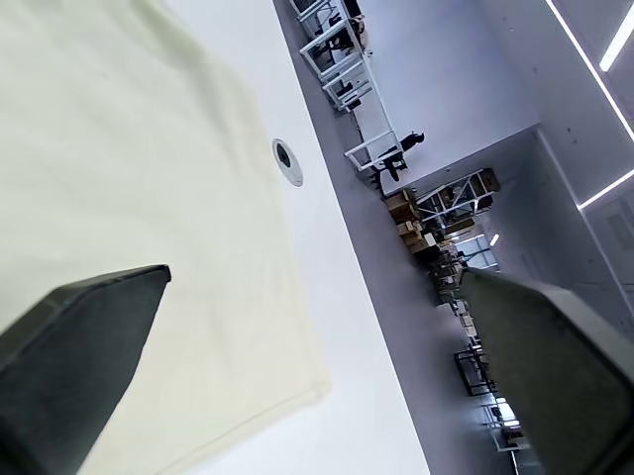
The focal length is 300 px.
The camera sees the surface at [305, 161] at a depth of 42.9 centimeters.
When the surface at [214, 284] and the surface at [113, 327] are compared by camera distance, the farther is the surface at [214, 284].
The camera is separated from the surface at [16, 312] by 9.6 centimeters.
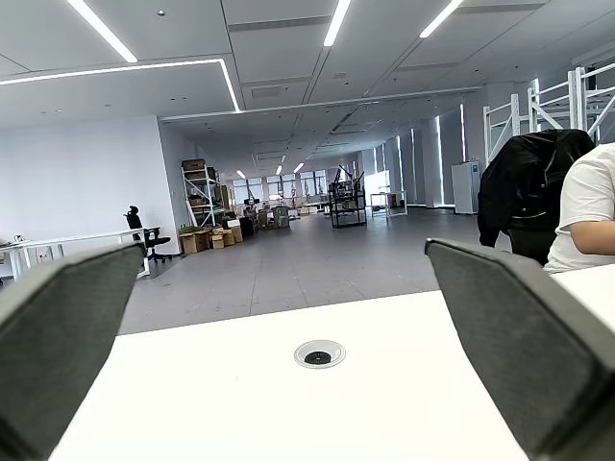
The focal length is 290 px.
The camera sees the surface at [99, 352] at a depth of 7.1 centimeters.
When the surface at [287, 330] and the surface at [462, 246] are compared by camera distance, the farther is the surface at [287, 330].
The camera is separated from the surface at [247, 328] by 46.9 centimeters.
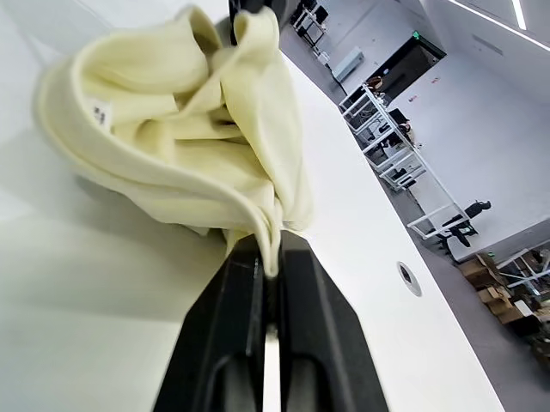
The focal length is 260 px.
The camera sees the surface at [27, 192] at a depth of 10.9 centimeters.
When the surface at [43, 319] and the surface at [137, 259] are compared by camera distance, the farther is the surface at [137, 259].
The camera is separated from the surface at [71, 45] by 17.6 centimeters.
